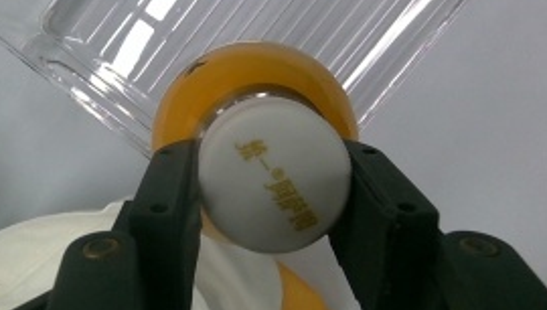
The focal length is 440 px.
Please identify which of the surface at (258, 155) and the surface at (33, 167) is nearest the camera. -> The surface at (258, 155)
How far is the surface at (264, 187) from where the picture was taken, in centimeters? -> 8.9 centimetres
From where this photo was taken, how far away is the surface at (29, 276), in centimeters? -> 20.4 centimetres
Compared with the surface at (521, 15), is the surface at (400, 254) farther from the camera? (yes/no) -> No
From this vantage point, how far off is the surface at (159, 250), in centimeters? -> 7.3 centimetres
